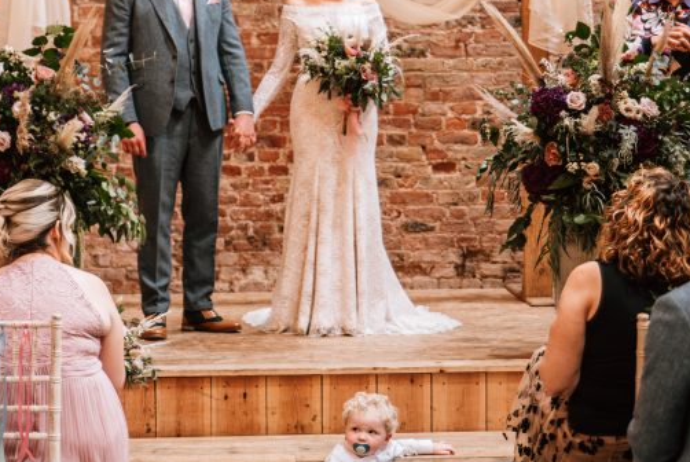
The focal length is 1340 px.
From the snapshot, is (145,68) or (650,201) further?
(145,68)

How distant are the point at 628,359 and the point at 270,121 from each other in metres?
4.76

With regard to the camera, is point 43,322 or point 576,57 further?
point 576,57

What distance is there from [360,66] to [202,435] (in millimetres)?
1794

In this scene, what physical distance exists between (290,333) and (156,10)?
1.59 metres

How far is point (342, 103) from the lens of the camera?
6.10 metres

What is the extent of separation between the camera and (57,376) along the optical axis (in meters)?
3.50

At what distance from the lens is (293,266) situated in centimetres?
623

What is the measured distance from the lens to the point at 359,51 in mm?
5976

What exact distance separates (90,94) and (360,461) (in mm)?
1820

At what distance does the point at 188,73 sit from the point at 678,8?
2186 millimetres

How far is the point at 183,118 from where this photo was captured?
6.06 m

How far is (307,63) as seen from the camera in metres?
6.01

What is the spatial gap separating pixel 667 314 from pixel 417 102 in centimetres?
524

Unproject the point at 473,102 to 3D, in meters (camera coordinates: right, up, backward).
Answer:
(0.76, 0.76, -7.93)

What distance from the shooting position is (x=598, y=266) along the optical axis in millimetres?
3397

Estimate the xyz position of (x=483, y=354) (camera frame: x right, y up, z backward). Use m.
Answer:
(0.57, -0.50, -5.55)

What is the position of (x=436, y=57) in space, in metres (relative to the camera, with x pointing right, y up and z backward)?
(0.54, 1.03, -7.90)

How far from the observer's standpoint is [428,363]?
17.2ft

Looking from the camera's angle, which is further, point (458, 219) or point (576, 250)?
point (458, 219)

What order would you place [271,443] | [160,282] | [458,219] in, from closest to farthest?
[271,443]
[160,282]
[458,219]

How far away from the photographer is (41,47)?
541 centimetres

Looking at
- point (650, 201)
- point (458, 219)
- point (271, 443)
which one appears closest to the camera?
point (650, 201)
